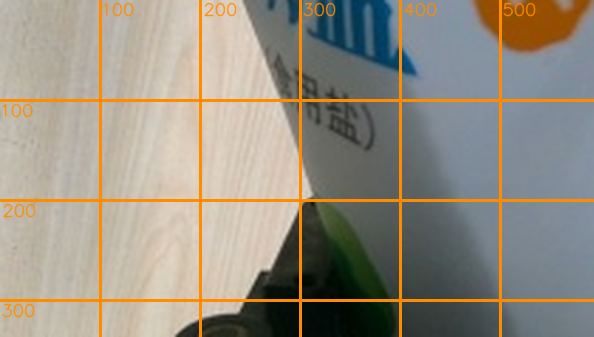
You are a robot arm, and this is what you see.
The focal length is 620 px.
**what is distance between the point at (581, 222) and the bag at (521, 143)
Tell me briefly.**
0.011 m

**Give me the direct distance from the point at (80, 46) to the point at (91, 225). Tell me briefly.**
Just about 0.066 m.

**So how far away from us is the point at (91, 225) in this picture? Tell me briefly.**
0.238 m.

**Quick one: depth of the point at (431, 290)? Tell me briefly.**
0.071 m or so.

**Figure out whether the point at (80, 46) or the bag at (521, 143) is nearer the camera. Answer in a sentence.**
The nearer one is the bag at (521, 143).

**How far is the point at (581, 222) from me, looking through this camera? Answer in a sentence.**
I'd say 0.059 m.

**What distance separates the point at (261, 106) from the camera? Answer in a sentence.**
I'd estimate 0.310 m.

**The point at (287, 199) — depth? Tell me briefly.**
0.369 m or so.

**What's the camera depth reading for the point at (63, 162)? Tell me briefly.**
Roughly 0.218 m.

